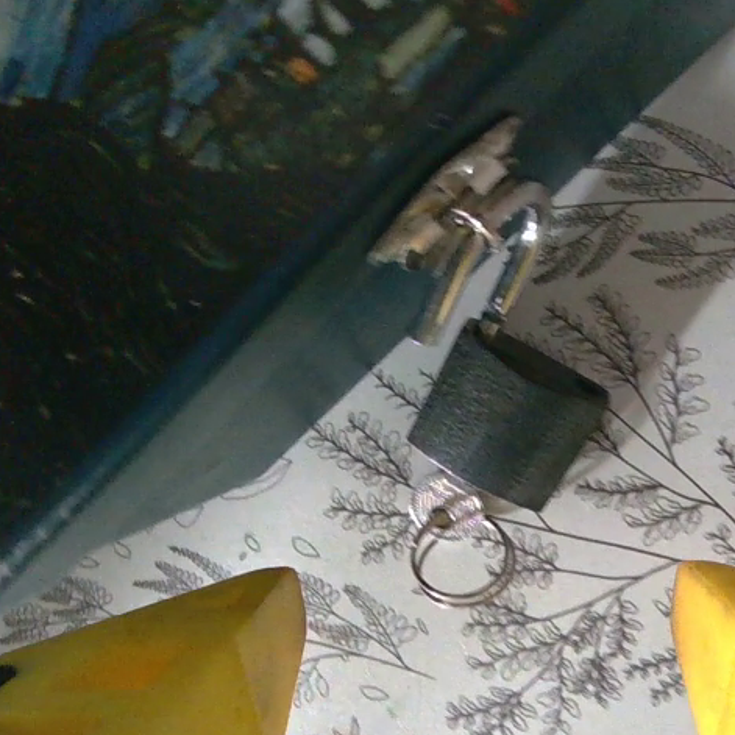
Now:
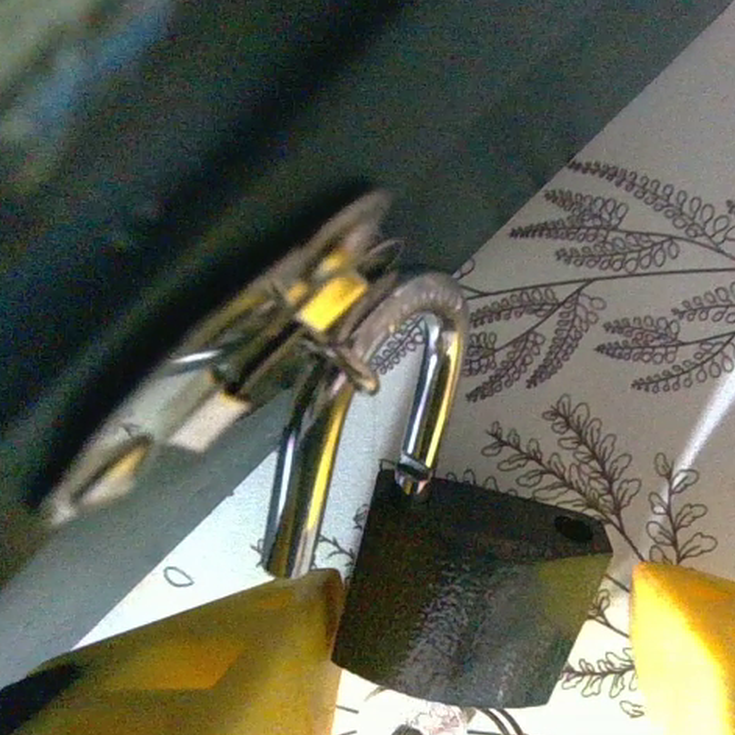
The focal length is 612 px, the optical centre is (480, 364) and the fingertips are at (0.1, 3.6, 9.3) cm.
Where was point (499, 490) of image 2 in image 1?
[549, 350]
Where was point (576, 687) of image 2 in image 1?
[592, 499]
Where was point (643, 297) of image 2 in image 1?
[671, 217]
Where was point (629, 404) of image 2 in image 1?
[652, 296]
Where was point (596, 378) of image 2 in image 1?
[629, 275]
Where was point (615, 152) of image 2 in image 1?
[663, 109]
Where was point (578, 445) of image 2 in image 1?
[611, 323]
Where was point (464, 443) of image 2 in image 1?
[527, 314]
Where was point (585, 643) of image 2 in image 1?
[601, 468]
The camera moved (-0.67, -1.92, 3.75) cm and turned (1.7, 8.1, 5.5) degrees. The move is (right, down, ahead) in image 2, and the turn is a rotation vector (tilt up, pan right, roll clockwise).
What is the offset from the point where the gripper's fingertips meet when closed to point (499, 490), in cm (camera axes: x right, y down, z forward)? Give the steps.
Same point in image 1: (549, 350)
Lens distortion: small
Corrected for the turn = (549, 350) rotated by (-1.7, -8.1, -5.5) degrees = (462, 366)
Disparity in y = 366 - 490 = -124 px
Pixels from centre = 366 - 364 = 2 px
Depth = (focal length · move down - pixels from centre · move ahead) / disparity = (612 · (-1.92) - 2 · 3.75) / (-124) = (-1175.04 - 7.5) / (-124) = -1182.54 / (-124) = 9.5 cm
Right of the camera = (x - centre x) · depth / focal length = (499 - 480) · 9.5 / 612 = 0.3 cm
Down from the camera = (y - centre y) · depth / focal length = (490 - 364) · 9.5 / 612 = 2.0 cm
Offset = (right, down, depth) - fingertips = (0.3, 2.0, 9.5) - (0.1, 3.6, 9.3) = (0.2, -1.6, 0.2) cm
Between the fingers? maybe
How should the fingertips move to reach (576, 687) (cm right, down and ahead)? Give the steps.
Same point in image 1: (592, 499)
Lens distortion: small
Corrected for the turn = (592, 499) rotated by (-1.7, -8.1, -5.5) degrees = (518, 509)
Disparity in y = 509 - 687 = -178 px
Pixels from centre = 509 - 364 = 145 px
Depth = (focal length · move down - pixels from centre · move ahead) / disparity = (612 · (-1.92) - 145 · 3.75) / (-178) = (-1175.04 - 543.75) / (-178) = -1718.79 / (-178) = 9.7 cm
Right of the camera = (x - centre x) · depth / focal length = (576 - 480) · 9.7 / 612 = 1.5 cm
Down from the camera = (y - centre y) · depth / focal length = (687 - 364) · 9.7 / 612 = 5.1 cm
Offset = (right, down, depth) - fingertips = (1.5, 5.1, 9.7) - (0.1, 3.6, 9.3) = (1.4, 1.5, 0.4) cm
Between the fingers? maybe
